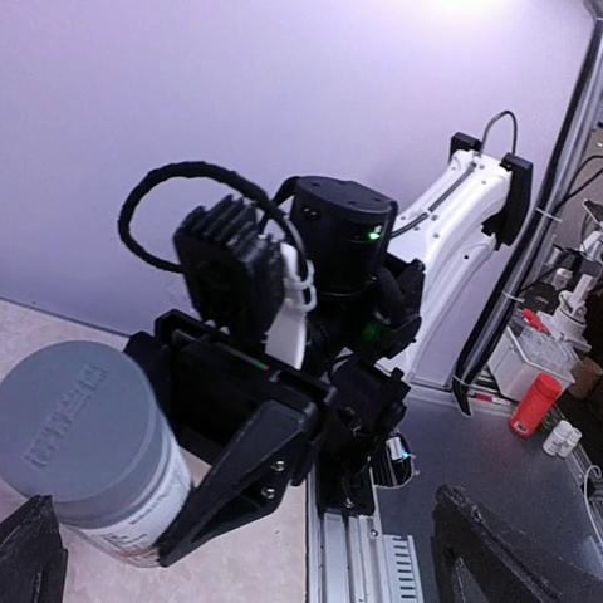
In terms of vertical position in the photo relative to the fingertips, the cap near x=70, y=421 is further up.
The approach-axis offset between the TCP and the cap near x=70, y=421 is 0.024 metres.
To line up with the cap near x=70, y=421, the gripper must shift left.
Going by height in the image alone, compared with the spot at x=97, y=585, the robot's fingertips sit higher.
